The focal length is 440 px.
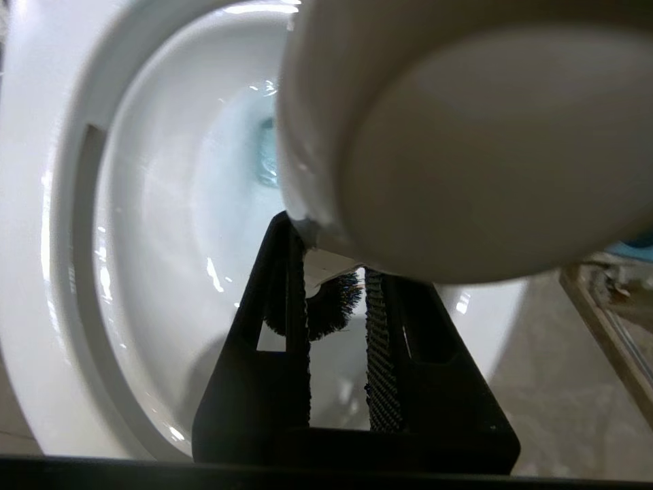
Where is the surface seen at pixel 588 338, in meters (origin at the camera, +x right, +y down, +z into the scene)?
(0.418, 0.150, 0.740)

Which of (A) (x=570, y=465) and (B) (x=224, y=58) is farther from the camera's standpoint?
(A) (x=570, y=465)

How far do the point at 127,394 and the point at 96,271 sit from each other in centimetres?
9.4

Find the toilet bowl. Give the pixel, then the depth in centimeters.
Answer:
(58,205), 27.8 centimeters

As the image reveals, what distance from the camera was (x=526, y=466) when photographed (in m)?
0.73

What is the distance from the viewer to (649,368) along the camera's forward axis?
0.71 meters

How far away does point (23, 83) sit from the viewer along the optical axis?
271 millimetres

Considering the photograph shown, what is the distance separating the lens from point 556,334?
738 millimetres

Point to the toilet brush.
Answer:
(329, 313)

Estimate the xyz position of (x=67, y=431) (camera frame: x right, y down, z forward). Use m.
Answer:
(-0.167, 0.120, 0.268)

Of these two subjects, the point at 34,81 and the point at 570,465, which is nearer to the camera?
the point at 34,81

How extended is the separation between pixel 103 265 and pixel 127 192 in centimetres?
6.7

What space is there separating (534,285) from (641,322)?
0.514 feet

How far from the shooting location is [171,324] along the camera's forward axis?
1.221 feet

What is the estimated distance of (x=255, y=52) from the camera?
0.39 meters

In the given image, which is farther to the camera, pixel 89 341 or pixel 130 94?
pixel 130 94

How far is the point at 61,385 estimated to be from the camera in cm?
26.9

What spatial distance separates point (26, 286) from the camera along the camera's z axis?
0.883 ft

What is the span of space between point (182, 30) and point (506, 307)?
319mm
